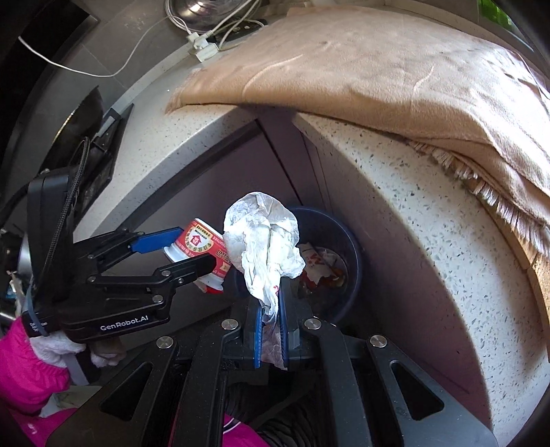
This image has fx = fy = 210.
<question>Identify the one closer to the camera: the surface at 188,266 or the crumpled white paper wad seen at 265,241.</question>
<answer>the crumpled white paper wad seen at 265,241</answer>
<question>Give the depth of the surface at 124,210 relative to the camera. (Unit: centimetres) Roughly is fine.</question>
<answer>25 centimetres</answer>
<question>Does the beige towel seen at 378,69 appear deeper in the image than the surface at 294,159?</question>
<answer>no</answer>
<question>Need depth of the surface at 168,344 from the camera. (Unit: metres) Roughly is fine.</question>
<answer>0.06 metres</answer>
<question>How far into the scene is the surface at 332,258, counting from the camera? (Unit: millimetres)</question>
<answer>516 millimetres</answer>
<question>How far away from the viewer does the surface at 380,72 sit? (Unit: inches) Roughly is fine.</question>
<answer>5 inches</answer>
